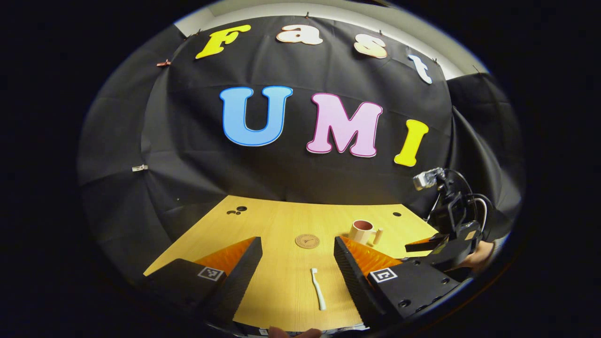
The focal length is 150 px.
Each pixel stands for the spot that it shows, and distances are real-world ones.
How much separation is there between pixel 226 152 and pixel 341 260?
2.346ft

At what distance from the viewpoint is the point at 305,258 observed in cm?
40.6

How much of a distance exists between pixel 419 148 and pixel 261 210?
0.951 m

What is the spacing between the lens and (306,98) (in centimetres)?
59.1

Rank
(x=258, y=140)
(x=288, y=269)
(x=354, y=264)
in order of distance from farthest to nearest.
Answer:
(x=258, y=140)
(x=288, y=269)
(x=354, y=264)

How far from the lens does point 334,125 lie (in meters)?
0.639

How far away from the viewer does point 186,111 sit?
1.743ft

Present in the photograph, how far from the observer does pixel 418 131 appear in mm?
621

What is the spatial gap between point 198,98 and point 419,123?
1168 millimetres

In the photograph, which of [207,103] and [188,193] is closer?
[207,103]

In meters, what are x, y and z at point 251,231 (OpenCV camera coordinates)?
(-0.185, 0.254, 0.515)

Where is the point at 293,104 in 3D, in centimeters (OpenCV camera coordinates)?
(-3.2, -34.0, 59.9)

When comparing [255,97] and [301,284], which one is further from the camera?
[255,97]

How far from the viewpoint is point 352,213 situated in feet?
2.379

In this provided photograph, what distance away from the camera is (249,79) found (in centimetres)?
53.2

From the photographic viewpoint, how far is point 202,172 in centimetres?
68.0

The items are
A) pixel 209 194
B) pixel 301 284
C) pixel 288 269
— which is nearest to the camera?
pixel 301 284

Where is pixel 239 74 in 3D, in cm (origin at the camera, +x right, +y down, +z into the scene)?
(-28.5, -52.0, 51.6)

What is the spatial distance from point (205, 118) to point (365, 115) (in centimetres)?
76.8

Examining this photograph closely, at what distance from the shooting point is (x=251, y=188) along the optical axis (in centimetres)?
78.0

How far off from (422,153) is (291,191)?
0.824 metres

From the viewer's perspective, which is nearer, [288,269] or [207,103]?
[288,269]

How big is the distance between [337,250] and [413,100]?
2.992 feet
